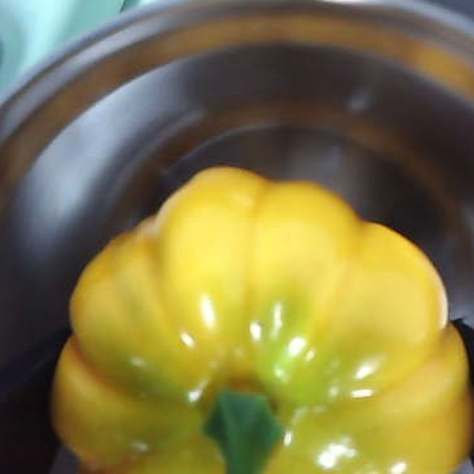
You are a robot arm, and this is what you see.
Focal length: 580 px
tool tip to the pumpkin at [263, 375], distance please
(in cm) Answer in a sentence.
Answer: The pumpkin at [263, 375] sits 3.2 cm from the gripper's fingertips.
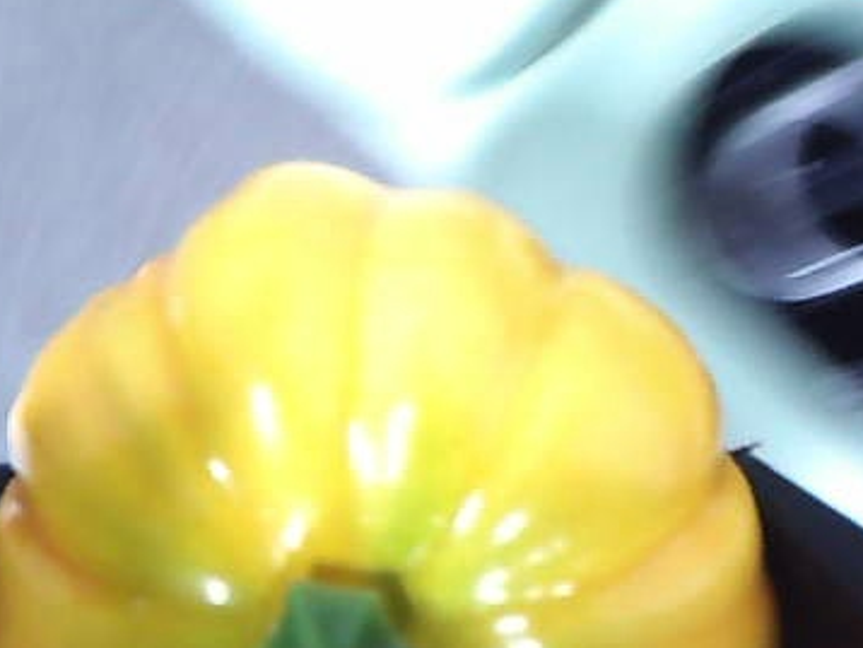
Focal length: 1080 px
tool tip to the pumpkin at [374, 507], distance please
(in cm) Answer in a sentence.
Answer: The pumpkin at [374, 507] sits 3.1 cm from the gripper's fingertips.
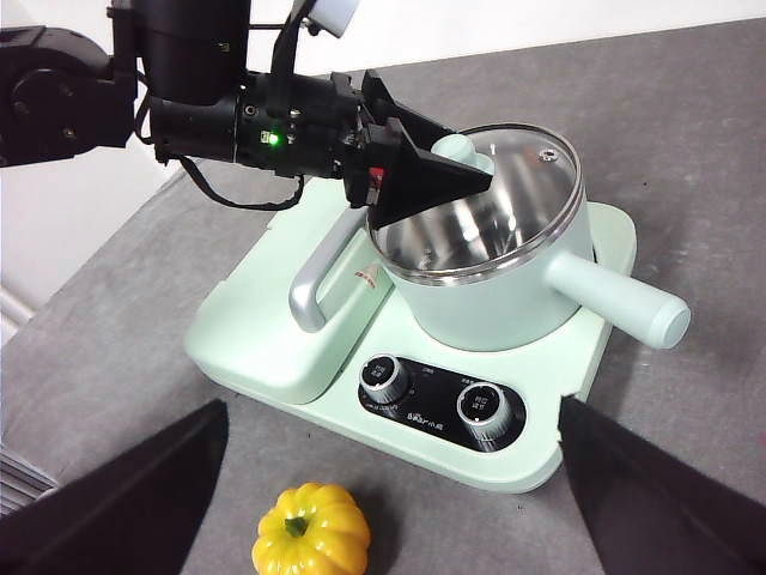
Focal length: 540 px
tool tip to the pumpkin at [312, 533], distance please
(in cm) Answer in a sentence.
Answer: The pumpkin at [312, 533] sits 28.4 cm from the gripper's fingertips.
